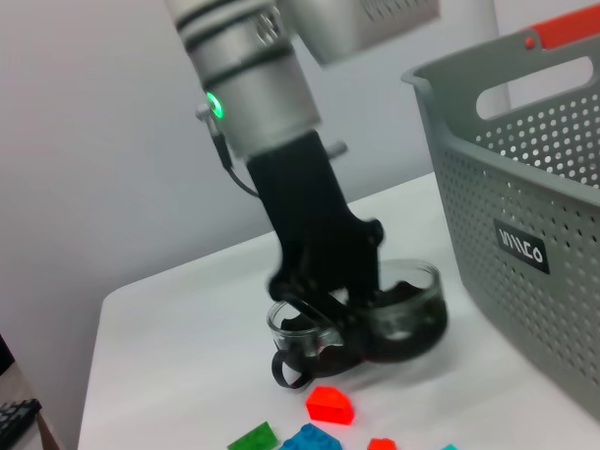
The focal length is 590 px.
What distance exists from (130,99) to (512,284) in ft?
1.76

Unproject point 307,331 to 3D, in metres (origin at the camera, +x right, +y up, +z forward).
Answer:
(0.006, -0.083, 0.459)

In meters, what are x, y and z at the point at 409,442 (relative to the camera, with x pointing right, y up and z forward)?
(0.071, -0.141, 0.385)

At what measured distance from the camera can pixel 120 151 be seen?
0.77 meters

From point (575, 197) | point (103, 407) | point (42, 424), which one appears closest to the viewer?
point (575, 197)

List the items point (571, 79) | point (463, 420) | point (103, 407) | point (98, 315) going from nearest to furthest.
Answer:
1. point (463, 420)
2. point (103, 407)
3. point (571, 79)
4. point (98, 315)

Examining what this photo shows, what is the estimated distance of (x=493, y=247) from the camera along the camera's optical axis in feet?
1.32

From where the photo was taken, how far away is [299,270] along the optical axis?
0.38m

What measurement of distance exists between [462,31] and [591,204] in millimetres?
614

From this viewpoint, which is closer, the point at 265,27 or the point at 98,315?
the point at 265,27

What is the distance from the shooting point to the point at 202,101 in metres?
0.77

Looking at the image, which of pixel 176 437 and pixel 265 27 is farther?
pixel 176 437

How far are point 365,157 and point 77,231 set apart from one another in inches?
15.88

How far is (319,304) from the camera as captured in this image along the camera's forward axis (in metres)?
0.38

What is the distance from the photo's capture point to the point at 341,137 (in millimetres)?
835

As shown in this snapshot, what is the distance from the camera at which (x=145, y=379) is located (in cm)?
55.7

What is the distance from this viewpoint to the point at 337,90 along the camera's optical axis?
2.663 ft

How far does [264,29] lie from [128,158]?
471 mm

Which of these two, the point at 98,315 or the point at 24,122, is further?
the point at 98,315

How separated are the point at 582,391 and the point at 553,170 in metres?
0.25

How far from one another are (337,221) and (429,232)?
1.021 feet

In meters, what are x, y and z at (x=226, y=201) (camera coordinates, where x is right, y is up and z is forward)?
(-0.101, 0.032, 0.824)

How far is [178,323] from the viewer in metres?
0.64
